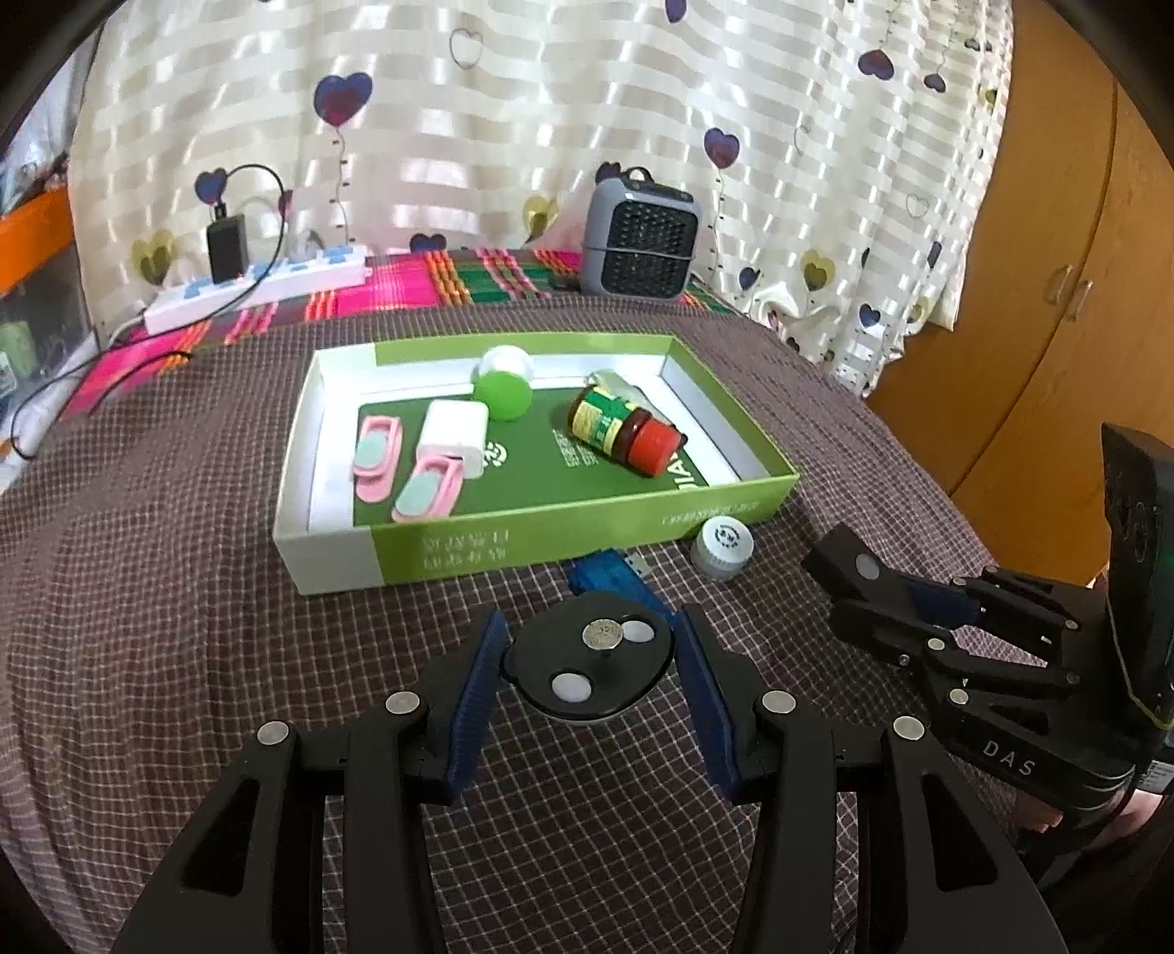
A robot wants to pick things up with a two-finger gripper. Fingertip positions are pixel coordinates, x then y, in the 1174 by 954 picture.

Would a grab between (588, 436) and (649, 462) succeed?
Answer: No

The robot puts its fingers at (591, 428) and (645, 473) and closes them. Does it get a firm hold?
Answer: No

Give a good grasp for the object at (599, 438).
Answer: [[559, 423], [679, 477]]

